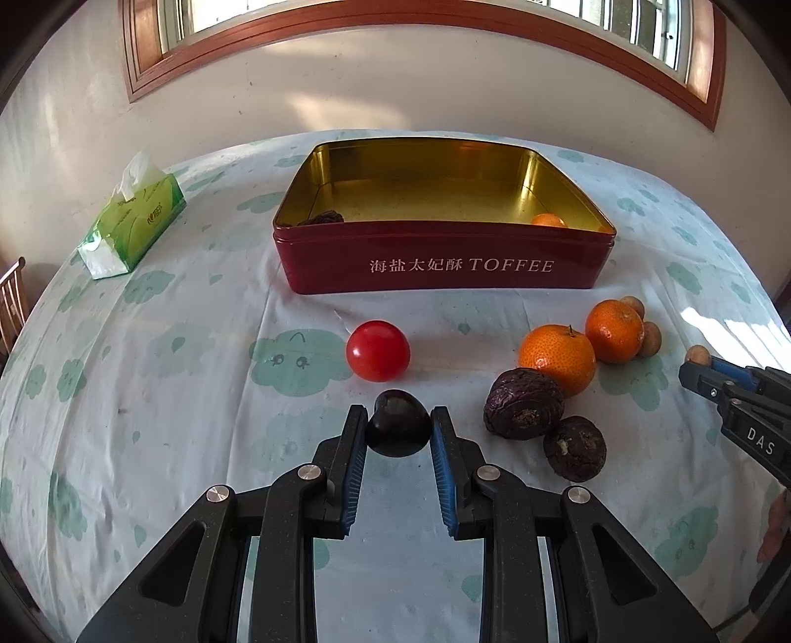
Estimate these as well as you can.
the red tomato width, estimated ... 3.1 centimeters
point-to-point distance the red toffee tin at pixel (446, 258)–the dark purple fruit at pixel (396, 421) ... 10.7 centimeters
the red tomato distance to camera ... 14.1 centimeters
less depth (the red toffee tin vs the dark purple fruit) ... The dark purple fruit
